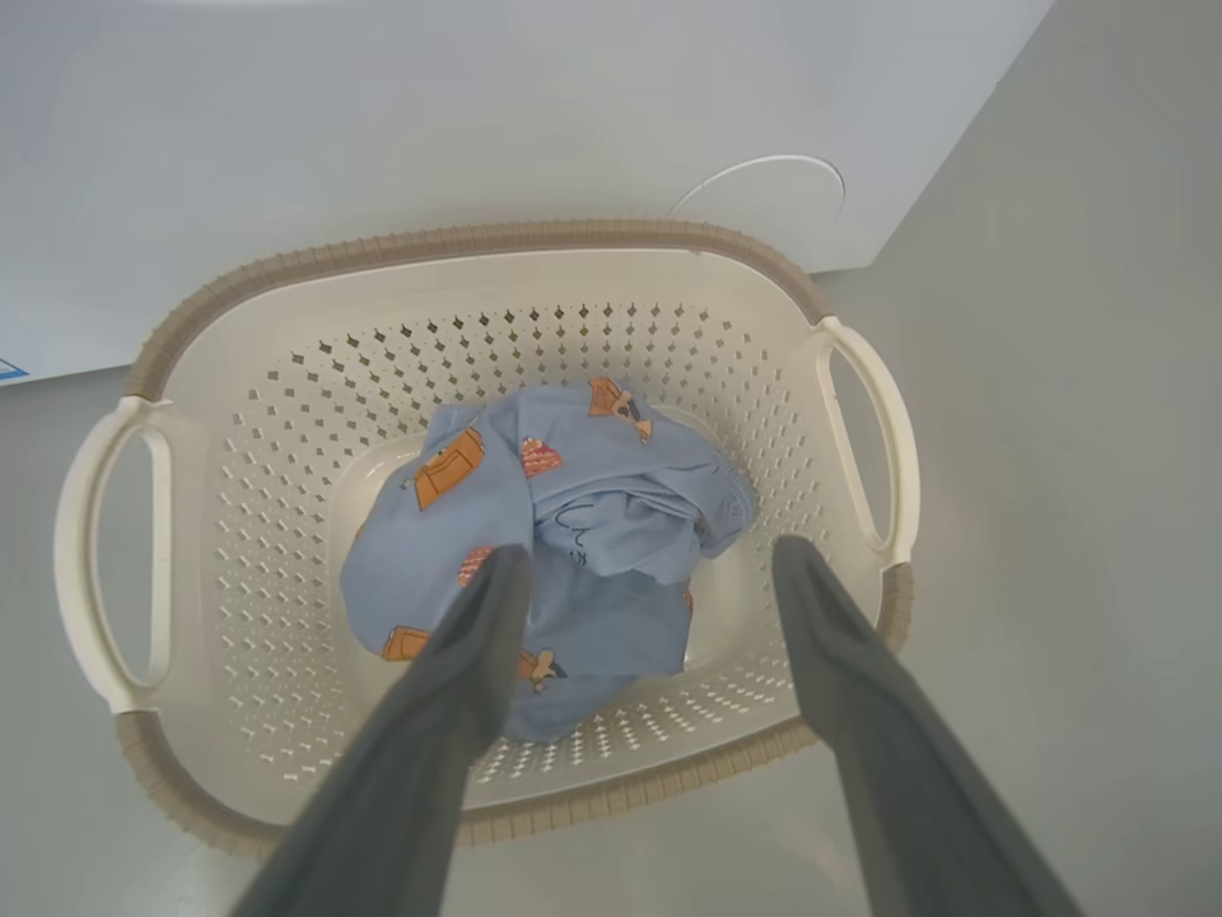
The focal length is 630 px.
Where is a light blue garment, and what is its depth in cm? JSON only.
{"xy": [628, 504], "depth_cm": 25.7}
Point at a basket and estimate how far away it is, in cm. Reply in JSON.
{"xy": [299, 367], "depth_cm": 27.4}
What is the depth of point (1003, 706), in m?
0.351
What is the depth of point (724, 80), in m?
0.243
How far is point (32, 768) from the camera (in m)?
0.280
